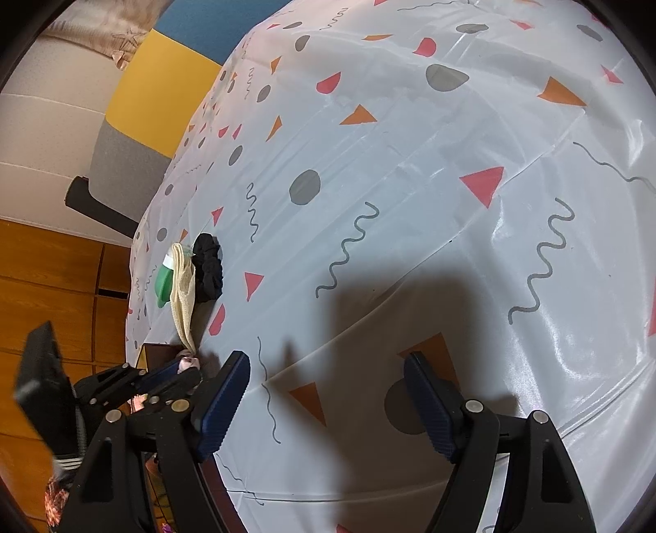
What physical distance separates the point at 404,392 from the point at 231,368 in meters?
0.086

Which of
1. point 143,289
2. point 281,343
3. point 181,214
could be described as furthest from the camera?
point 143,289

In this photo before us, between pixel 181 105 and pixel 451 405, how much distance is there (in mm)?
950

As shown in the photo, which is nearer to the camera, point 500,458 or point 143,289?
point 500,458

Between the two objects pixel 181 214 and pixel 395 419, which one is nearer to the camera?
pixel 395 419

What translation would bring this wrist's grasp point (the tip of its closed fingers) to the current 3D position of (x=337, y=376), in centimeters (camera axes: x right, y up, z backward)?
(0.5, -1.8, -1.7)

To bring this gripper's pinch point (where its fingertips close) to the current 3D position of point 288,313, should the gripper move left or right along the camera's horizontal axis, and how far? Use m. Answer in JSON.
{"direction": "left", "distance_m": 0.029}

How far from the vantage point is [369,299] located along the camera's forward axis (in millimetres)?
142

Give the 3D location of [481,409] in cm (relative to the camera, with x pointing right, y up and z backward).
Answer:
(5.4, -4.3, -6.8)

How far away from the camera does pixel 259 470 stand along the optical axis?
0.170 metres

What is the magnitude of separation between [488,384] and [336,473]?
108 millimetres

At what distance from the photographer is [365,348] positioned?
138mm

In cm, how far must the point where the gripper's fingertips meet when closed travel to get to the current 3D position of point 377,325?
3.2

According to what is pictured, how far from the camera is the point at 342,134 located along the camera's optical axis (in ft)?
0.571

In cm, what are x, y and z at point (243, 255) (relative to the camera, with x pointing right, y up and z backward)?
(-7.8, 2.9, -22.7)

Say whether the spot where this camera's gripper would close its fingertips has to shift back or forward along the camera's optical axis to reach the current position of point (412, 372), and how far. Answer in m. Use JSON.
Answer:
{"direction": "back", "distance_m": 0.028}

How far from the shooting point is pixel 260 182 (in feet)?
0.760

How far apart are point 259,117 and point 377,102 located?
0.600ft

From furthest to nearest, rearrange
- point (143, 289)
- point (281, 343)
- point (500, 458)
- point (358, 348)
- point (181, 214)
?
point (143, 289) → point (181, 214) → point (281, 343) → point (358, 348) → point (500, 458)

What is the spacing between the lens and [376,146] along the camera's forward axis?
0.153 metres

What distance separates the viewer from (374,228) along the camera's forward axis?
0.147 m

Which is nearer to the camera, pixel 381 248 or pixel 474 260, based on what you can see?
pixel 474 260

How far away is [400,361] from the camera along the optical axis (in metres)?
0.124

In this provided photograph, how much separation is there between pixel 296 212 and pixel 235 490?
0.280 metres

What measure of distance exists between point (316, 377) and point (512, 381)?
0.116 meters

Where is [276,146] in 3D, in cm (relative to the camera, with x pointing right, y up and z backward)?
(-5.2, 14.3, -22.7)

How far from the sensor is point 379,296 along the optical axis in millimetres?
138
